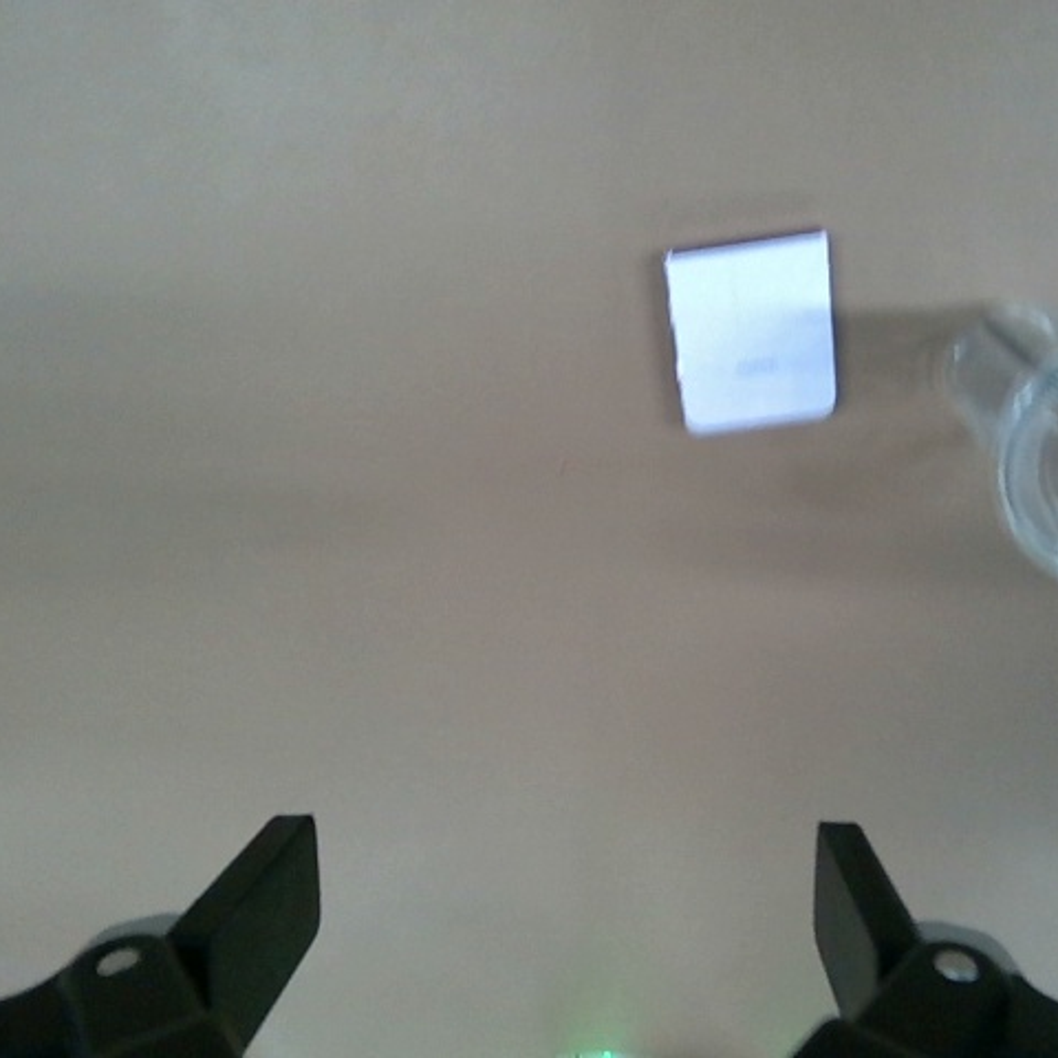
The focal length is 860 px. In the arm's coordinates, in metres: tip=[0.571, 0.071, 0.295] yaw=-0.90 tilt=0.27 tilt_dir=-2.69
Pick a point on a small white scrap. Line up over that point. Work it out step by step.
Small white scrap: at (750, 303)
Where the gripper would land: (637, 437)
Offset right in the picture ≈ 0.055 m
Offset up in the picture ≈ 0.069 m
Picture right, in the arm's axes = (cos(yaw), sin(yaw)) = (cos(-0.90), sin(-0.90)) = (0.622, -0.783)
Picture up, in the arm's axes = (-sin(yaw), cos(yaw)) = (0.783, 0.622)
Move = offset right · picture right + offset up · picture up = 0.055 · (0.622, -0.783) + 0.069 · (0.783, 0.622) = (0.088, 0.000) m
Target = tip + move = (0.571, 0.071) + (0.088, 0.000) = (0.659, 0.071) m
Distance to move = √(0.088² + 0.000²) = 0.088 m
Lined up already (within 0.02 m)? 0.088 ≥ 0.02, so no
